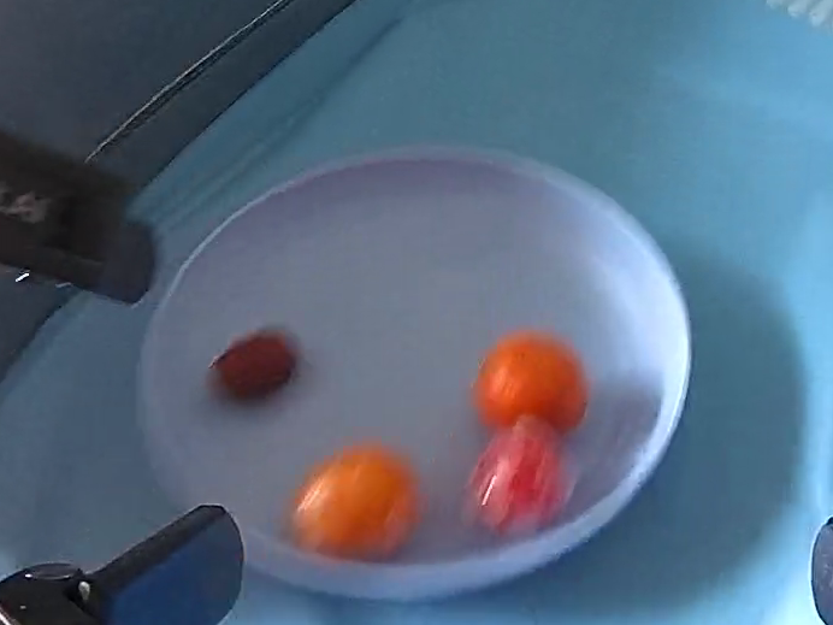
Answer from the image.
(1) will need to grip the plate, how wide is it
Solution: Measured across, the plate comes to 19.3 cm.
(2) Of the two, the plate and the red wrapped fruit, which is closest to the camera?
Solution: Between the plate and the red wrapped fruit, the lens is nearest to the red wrapped fruit.
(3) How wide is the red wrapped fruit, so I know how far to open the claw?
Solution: The physical width of the red wrapped fruit comes out to 3.0 cm.
